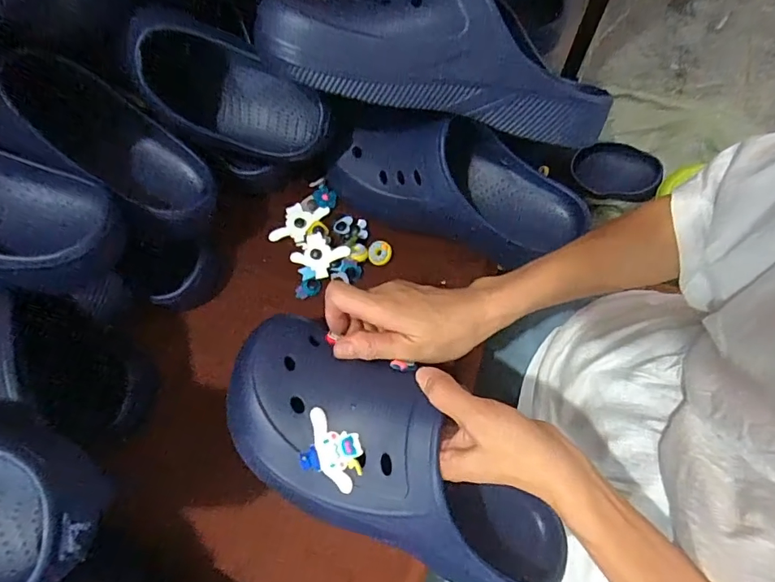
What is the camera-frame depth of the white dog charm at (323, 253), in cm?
45.4
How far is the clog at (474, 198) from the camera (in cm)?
43.3
